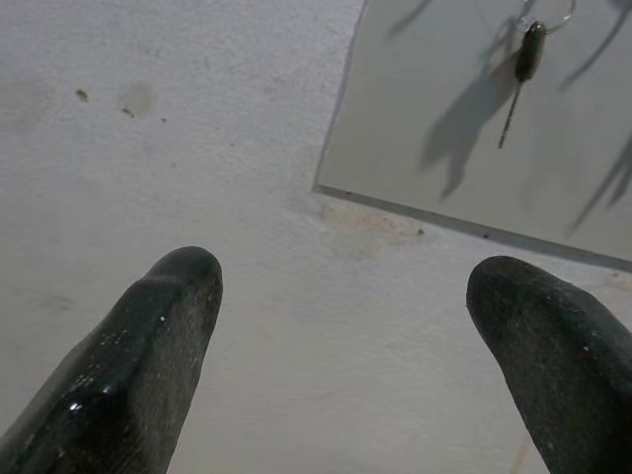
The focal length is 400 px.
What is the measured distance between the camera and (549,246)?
32.6cm

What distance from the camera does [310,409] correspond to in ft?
1.282

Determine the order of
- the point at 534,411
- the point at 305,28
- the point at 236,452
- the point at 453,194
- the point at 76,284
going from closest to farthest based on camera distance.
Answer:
1. the point at 534,411
2. the point at 305,28
3. the point at 453,194
4. the point at 76,284
5. the point at 236,452

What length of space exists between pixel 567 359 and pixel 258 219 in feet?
0.895

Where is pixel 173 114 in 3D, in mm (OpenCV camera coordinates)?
(-107, -90, 295)

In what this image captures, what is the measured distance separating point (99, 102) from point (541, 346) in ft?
1.054

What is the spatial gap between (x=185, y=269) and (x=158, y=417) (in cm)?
3.0

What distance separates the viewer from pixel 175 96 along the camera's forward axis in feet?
0.953

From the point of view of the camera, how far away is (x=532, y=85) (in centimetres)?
28.1

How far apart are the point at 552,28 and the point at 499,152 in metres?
0.087

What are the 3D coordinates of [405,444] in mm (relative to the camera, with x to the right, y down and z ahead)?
(89, 214, 406)

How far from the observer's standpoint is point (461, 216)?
31.7cm

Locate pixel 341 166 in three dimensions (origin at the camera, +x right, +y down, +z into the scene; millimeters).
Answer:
(18, -53, 305)

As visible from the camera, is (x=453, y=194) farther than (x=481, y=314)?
Yes

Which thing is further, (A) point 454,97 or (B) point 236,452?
(B) point 236,452

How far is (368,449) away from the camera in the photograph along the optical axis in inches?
16.09

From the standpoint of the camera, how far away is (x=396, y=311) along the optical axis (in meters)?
0.350

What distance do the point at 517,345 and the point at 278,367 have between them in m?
0.318

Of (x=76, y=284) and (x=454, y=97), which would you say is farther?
(x=76, y=284)

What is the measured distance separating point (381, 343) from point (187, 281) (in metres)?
0.309

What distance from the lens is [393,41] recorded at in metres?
0.274

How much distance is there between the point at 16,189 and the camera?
31.6 centimetres

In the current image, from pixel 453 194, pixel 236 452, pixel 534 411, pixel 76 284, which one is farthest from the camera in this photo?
pixel 236 452
